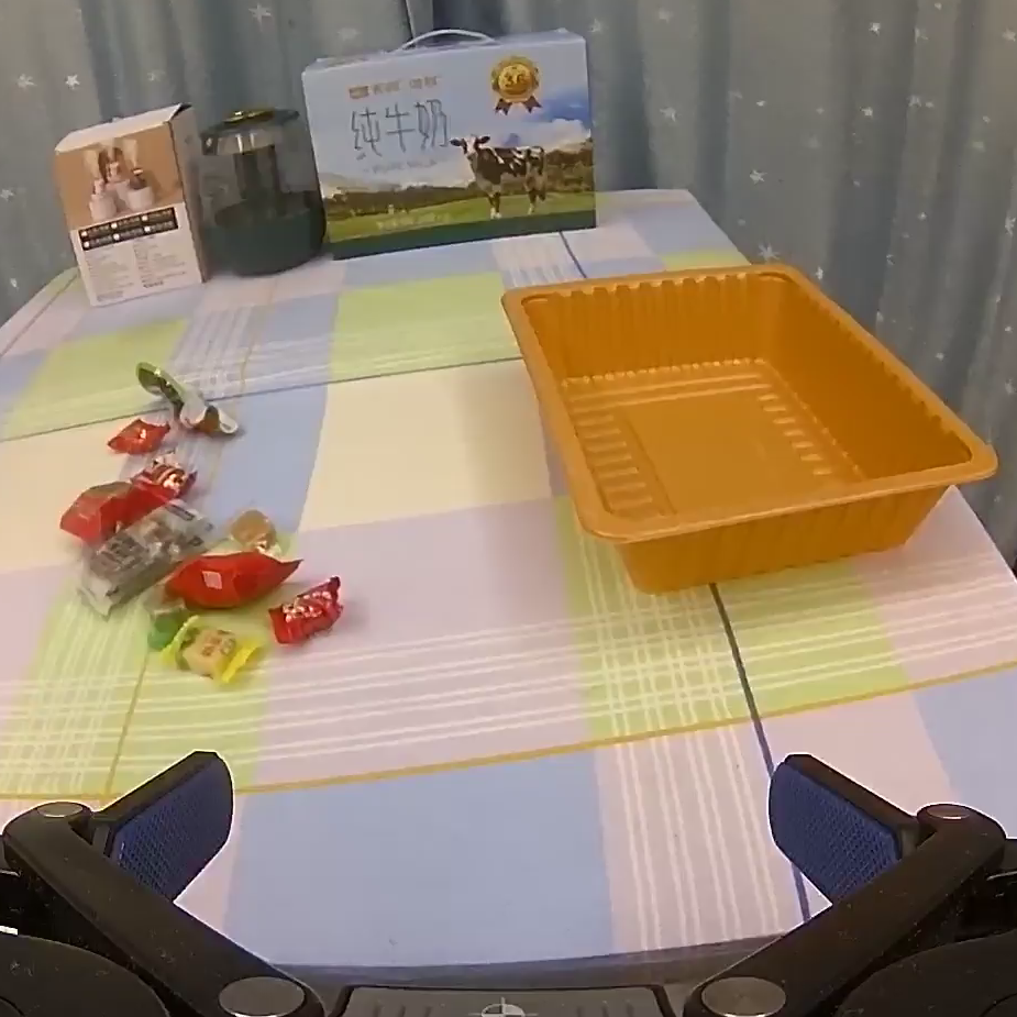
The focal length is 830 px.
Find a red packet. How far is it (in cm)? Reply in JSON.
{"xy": [219, 579], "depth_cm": 40.6}
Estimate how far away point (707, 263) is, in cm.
71.8
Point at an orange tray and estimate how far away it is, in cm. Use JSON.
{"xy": [732, 426], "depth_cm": 51.3}
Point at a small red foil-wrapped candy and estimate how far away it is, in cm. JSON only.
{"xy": [311, 609], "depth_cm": 39.6}
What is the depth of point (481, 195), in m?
0.769
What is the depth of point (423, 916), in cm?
28.8
